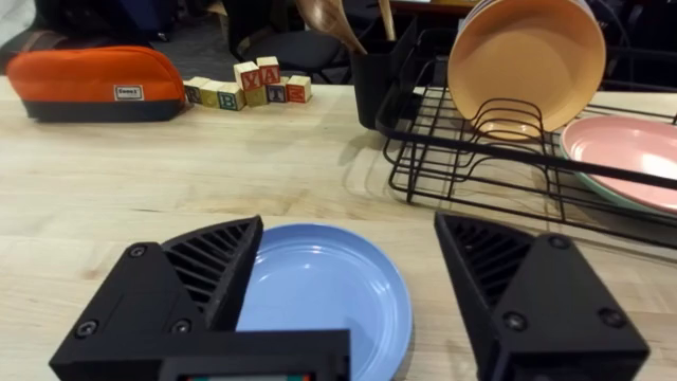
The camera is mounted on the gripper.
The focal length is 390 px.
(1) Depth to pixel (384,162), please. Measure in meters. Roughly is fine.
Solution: 0.48
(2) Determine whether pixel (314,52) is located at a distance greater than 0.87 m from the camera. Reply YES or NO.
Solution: YES
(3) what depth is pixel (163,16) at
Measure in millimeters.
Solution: 3099
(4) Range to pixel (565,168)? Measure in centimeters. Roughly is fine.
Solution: 32
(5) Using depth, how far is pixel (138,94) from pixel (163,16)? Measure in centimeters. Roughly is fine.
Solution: 307
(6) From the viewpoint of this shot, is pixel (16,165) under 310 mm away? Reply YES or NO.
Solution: NO
